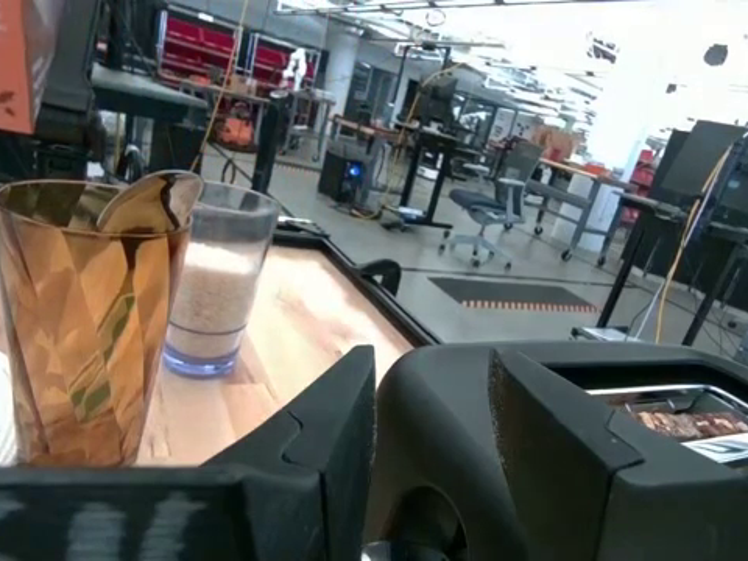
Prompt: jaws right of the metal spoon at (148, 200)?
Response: Yes.

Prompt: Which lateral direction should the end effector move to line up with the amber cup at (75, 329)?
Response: Left.

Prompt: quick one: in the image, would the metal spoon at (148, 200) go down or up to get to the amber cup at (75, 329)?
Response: Down.

